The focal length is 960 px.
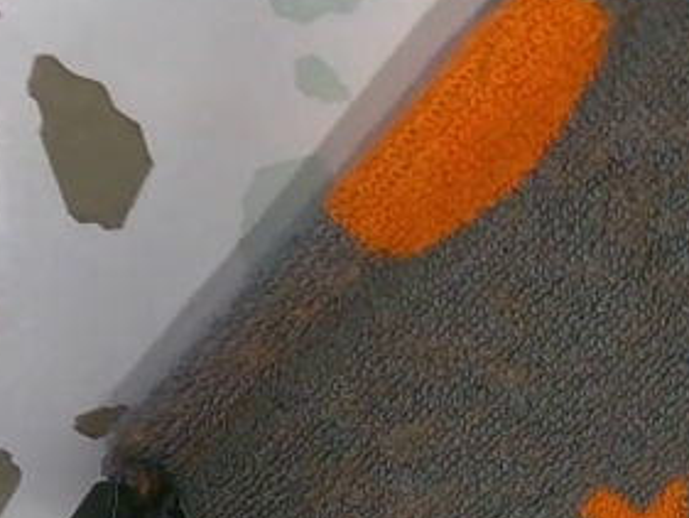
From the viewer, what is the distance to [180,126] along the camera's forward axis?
133 millimetres

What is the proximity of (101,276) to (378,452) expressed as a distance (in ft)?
0.165

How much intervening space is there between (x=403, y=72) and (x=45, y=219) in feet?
0.178

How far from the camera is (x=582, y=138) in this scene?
14.2 cm

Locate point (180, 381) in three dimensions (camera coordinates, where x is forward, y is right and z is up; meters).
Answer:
(0.141, -0.025, -0.018)

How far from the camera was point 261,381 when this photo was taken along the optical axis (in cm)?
14.2

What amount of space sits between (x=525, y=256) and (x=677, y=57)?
33 millimetres

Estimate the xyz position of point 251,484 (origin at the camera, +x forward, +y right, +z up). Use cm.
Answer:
(14.6, -1.4, -3.5)

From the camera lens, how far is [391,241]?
0.461ft

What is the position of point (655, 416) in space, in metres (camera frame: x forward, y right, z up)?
(0.154, 0.047, -0.024)

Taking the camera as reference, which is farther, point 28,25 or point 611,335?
point 611,335

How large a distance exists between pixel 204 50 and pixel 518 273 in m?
0.055

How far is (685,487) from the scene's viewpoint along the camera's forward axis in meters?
0.158

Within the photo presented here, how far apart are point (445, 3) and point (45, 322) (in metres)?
0.072

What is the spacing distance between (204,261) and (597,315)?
0.192 feet

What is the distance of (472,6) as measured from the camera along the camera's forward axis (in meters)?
0.136

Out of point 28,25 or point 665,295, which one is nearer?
point 28,25

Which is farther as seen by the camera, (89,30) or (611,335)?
(611,335)

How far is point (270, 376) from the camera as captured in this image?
14.2cm

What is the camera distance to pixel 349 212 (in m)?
0.138

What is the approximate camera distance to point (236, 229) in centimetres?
13.9
